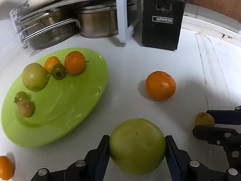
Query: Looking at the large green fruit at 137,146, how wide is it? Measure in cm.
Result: 4.4 centimeters
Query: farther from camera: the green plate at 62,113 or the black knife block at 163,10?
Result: the black knife block
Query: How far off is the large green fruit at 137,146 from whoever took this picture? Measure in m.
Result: 0.090 meters
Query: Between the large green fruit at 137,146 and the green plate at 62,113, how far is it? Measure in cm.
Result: 13.0 centimeters
